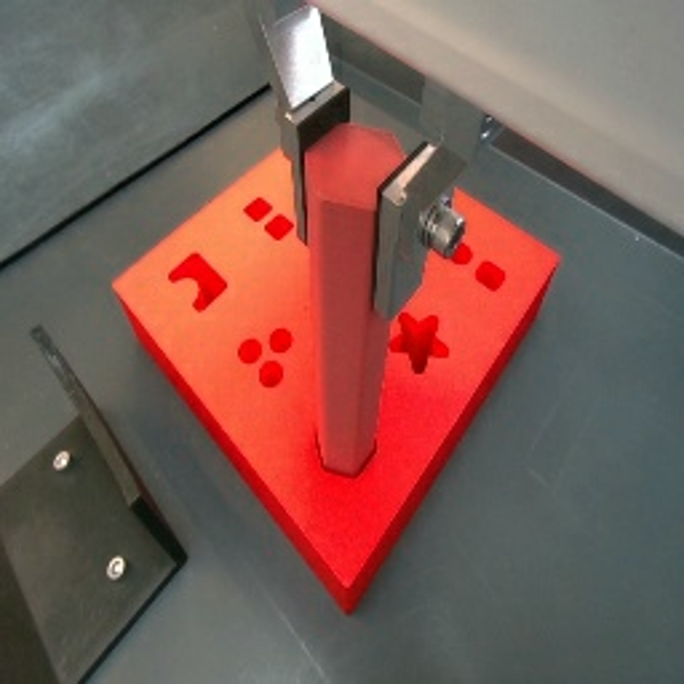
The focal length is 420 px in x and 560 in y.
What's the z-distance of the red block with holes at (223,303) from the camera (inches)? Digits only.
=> 11.2
